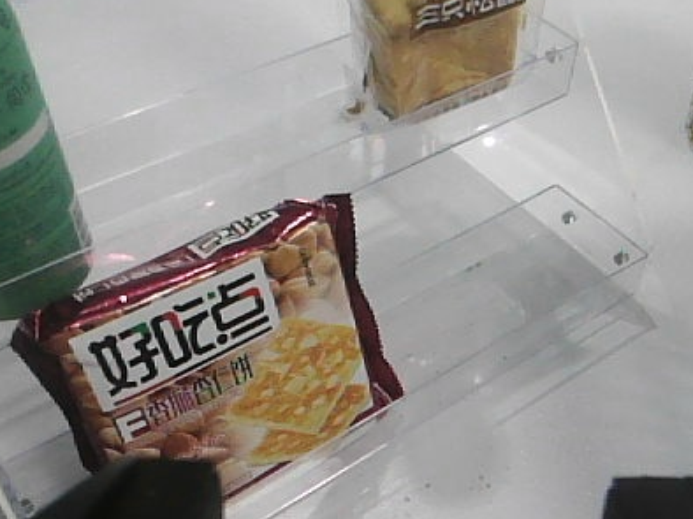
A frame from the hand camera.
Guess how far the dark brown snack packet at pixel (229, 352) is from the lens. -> 357 millimeters
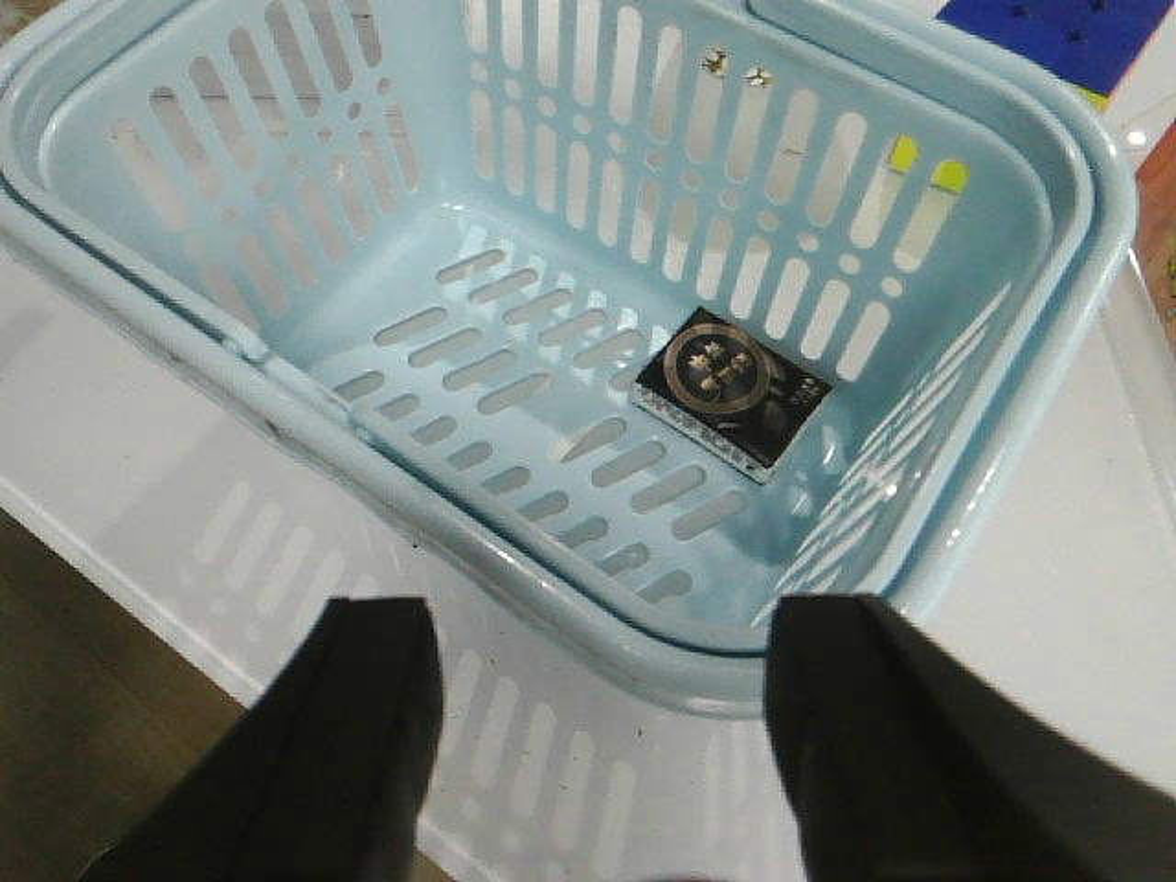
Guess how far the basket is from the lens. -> 475 millimeters
